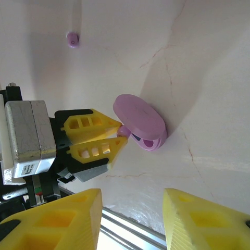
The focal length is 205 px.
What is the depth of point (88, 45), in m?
0.29
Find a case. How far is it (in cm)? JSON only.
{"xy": [144, 125], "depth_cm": 18.9}
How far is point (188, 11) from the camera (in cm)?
17.7
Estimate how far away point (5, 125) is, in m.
0.12
